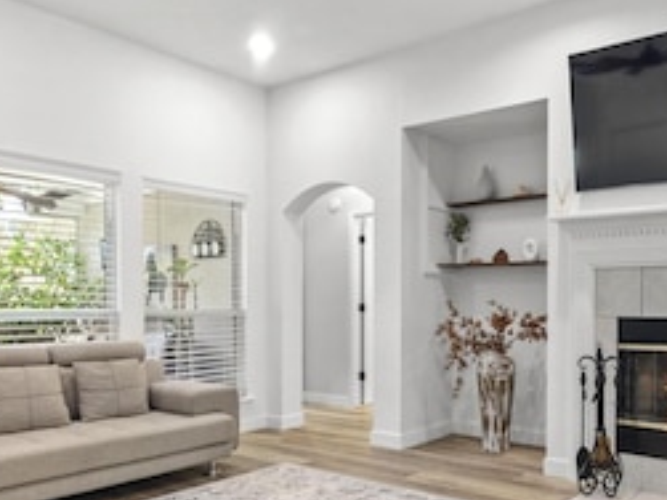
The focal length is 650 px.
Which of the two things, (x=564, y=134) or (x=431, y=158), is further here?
(x=431, y=158)

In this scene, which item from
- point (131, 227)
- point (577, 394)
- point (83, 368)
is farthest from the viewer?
point (131, 227)

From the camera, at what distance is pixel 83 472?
3775 millimetres

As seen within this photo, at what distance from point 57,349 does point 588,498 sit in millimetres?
3392

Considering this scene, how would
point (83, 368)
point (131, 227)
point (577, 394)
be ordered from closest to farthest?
1. point (577, 394)
2. point (83, 368)
3. point (131, 227)

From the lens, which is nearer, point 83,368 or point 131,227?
point 83,368

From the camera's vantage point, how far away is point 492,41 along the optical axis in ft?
14.6

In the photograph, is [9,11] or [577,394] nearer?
[577,394]

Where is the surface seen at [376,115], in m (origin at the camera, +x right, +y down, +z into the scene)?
(0.41, -1.03, 5.24)

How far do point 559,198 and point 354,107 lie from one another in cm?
206

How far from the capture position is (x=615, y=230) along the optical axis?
3657 millimetres

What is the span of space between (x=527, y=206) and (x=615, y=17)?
156 centimetres

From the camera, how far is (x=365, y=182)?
17.3ft

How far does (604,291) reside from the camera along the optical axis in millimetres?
3721

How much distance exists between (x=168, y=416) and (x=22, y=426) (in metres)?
0.77

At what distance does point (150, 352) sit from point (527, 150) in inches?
130

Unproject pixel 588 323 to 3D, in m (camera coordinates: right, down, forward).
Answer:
(1.60, 0.45, 3.76)

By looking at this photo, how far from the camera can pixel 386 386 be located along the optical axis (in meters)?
4.94

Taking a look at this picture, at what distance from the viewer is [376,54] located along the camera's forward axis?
5.26 m

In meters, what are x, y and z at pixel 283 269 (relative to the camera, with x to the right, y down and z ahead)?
(-0.35, 0.20, 5.98)

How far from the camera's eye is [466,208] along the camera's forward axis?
17.1 ft

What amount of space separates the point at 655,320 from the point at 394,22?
2.69 m

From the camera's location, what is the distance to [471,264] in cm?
489
